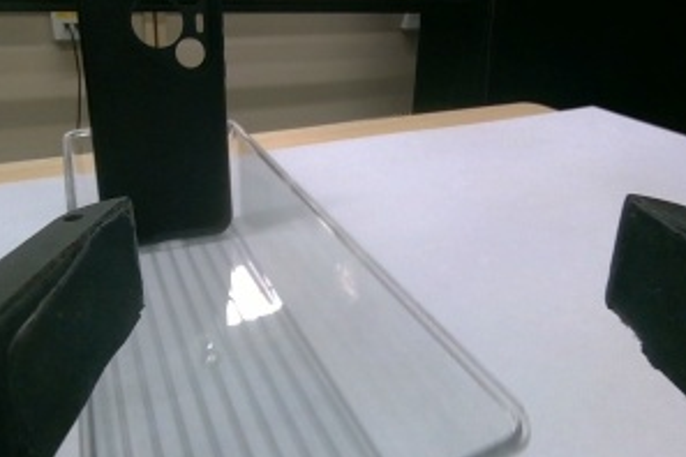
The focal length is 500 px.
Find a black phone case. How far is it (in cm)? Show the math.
Location: (155, 91)
Edges: (89, 102), (225, 91)
Apparent size = √((225 − 89)² + (102 − 91)²) = 136 px
Physical size ≈ 7.7 cm
Depth = focal length × physical size / apparent size = 500 × 7.7 / 136 = 28.3 cm
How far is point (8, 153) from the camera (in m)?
1.33
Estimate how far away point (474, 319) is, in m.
0.27
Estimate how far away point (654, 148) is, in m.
0.56
